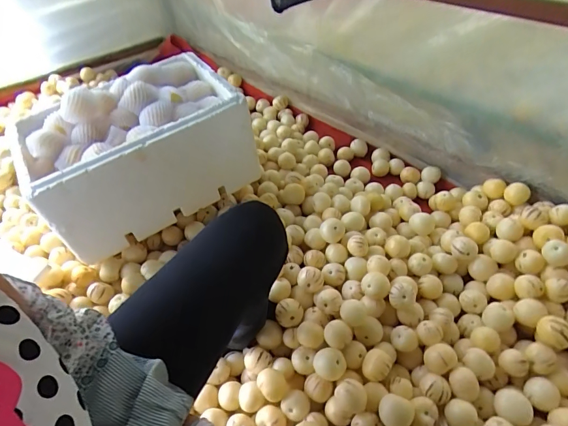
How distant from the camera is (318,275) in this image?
784mm

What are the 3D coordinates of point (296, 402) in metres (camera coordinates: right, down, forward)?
(0.022, 0.327, 0.662)

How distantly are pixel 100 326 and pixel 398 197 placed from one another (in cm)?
84.3

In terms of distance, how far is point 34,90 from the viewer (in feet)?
4.49

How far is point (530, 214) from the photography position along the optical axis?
0.85m

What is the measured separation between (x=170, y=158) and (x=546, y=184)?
856 millimetres

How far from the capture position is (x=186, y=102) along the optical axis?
79.1 cm

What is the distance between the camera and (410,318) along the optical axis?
75.0 centimetres

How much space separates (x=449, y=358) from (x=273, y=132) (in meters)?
0.82

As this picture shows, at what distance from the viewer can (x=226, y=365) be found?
28.98 inches

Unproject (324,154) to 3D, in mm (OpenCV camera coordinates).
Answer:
(120, -175, 1144)

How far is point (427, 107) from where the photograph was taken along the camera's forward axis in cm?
108.3

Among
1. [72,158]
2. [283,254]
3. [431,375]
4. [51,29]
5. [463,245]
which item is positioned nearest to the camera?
[283,254]

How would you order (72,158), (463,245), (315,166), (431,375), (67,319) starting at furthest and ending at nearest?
(315,166)
(463,245)
(72,158)
(431,375)
(67,319)

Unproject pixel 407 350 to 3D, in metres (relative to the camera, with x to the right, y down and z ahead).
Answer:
(0.230, 0.256, 0.714)

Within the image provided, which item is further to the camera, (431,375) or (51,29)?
(51,29)

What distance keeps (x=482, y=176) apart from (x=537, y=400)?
1.847 feet

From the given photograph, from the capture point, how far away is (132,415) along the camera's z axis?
34.3 centimetres

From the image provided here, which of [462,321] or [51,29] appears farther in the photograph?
[51,29]

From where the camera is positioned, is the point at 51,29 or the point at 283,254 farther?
the point at 51,29

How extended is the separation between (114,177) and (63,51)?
3.833ft

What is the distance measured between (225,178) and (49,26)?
1236mm

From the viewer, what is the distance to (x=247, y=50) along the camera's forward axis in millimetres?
1306
